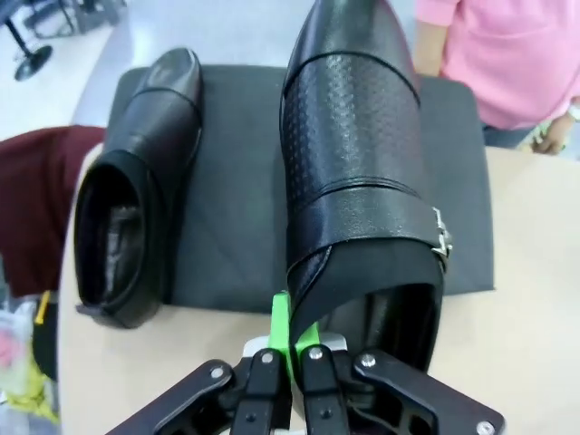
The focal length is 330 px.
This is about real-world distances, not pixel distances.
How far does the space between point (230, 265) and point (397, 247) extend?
0.214 metres

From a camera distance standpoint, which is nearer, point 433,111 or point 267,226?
point 267,226

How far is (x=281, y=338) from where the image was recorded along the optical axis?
0.113 m

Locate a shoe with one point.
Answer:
(358, 173)

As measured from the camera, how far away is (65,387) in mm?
302

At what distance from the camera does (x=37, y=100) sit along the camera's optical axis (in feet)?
5.085

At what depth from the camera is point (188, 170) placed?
30.6 centimetres

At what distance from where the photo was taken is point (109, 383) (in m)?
0.312

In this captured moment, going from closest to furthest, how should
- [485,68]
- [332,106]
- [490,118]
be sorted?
1. [332,106]
2. [485,68]
3. [490,118]

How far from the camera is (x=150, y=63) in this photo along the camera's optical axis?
64.71 inches

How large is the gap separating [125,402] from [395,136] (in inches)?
15.07

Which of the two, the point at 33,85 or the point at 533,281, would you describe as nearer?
the point at 533,281

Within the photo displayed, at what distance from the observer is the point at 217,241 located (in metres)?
0.303

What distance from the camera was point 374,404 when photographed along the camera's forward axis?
91 millimetres

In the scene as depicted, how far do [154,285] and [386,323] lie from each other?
0.541ft

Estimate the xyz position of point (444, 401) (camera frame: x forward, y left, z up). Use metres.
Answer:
(0.075, -0.042, -0.050)

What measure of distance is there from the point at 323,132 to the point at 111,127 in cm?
27.7

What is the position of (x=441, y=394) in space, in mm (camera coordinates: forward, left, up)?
(78, -42, -49)
